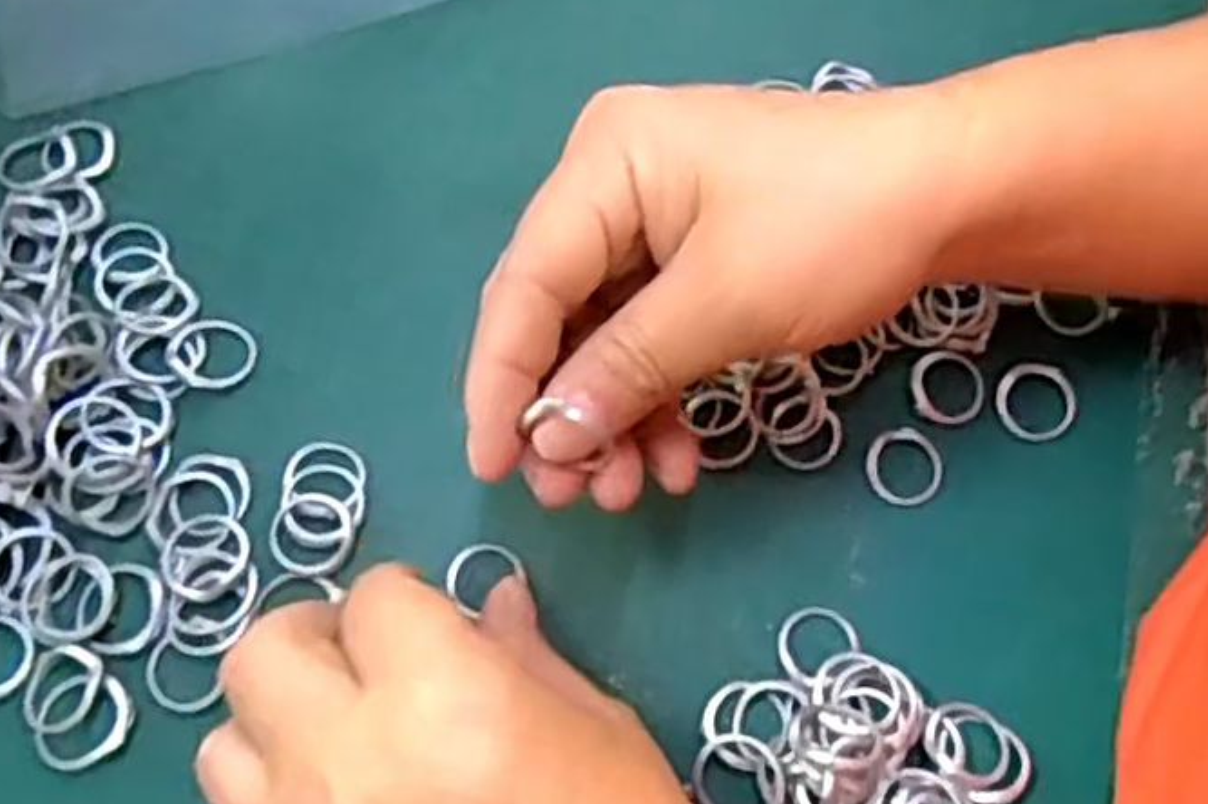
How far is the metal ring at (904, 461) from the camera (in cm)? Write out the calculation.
Opposite edges: (906, 424), (905, 509)
Actual span ~ 2.3 cm
Span in pixels = sqrt((906 - 905)**2 + (509 - 424)**2) = 85 px
Focal length ~ 1240 px
Distance from the camera = focal length * actual span / span in pixels = 1240 * 2.3 / 85 = 33.6 cm
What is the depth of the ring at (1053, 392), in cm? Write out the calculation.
Opposite edges: (994, 403), (1077, 403)
Actual span ~ 2.3 cm
Span in pixels = 1077 - 994 = 83 px
Distance from the camera = focal length * actual span / span in pixels = 1240 * 2.3 / 83 = 34.4 cm
